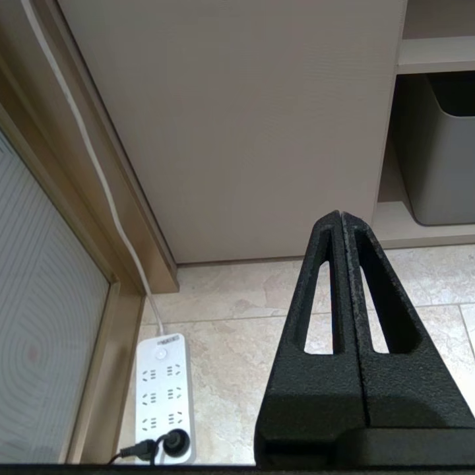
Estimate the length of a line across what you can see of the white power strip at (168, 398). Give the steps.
Actual span ≈ 9.6 cm
Edges: (136, 401), (191, 397)
Span in the image = √((191 - 136)² + (401 - 397)²) = 55 px
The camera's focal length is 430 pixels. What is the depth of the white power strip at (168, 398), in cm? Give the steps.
Distance = focal length × actual span / span in the image = 430 × 9.6 / 55 = 75.1 cm
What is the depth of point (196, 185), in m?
0.74
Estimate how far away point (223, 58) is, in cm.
56.1
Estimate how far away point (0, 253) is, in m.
0.51
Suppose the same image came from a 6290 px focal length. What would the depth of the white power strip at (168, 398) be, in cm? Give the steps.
Distance = focal length × actual span / span in the image = 6290 × 9.6 / 55 = 1097.9 cm
